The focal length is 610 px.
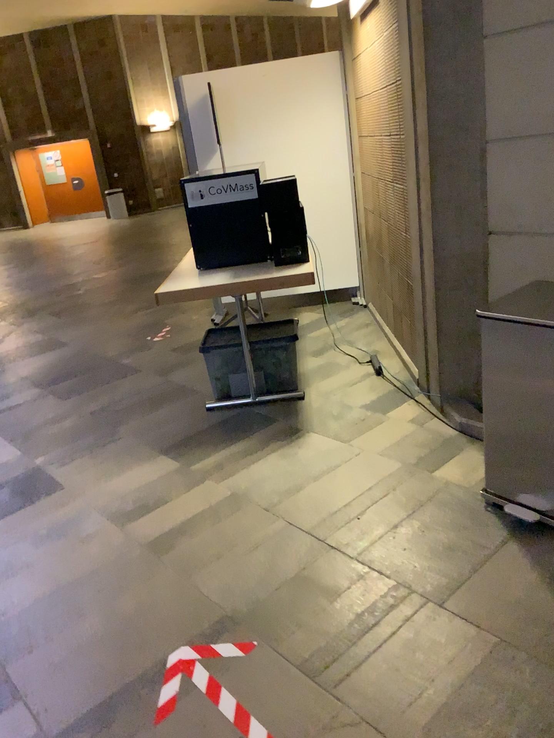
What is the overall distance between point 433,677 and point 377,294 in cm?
317

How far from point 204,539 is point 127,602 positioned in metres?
0.39

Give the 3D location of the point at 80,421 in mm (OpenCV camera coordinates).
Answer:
(-1153, 355, 3629)

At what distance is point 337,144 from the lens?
4.88 m

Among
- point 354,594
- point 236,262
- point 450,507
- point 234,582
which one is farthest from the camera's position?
point 236,262

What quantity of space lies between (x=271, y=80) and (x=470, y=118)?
2.53 m

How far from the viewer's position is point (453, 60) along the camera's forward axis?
253 cm

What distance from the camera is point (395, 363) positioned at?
149 inches

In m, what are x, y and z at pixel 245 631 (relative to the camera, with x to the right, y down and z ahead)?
(-0.09, 0.83, 1.88)

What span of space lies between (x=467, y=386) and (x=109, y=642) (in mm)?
1927

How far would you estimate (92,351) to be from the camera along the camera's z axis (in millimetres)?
4840

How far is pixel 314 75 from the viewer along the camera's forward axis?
4.69 metres

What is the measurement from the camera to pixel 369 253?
4.47 metres

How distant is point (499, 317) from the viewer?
2057mm

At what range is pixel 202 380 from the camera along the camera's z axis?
13.0 feet

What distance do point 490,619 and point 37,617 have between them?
4.80 feet

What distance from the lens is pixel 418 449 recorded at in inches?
109

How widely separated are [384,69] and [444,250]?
3.63 feet

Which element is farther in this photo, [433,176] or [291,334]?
[291,334]

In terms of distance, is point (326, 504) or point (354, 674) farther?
point (326, 504)

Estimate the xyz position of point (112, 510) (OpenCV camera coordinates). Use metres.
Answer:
(-0.70, 0.64, 2.64)

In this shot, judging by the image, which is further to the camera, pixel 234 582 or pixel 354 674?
pixel 234 582

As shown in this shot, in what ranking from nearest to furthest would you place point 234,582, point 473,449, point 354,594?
point 354,594 < point 234,582 < point 473,449
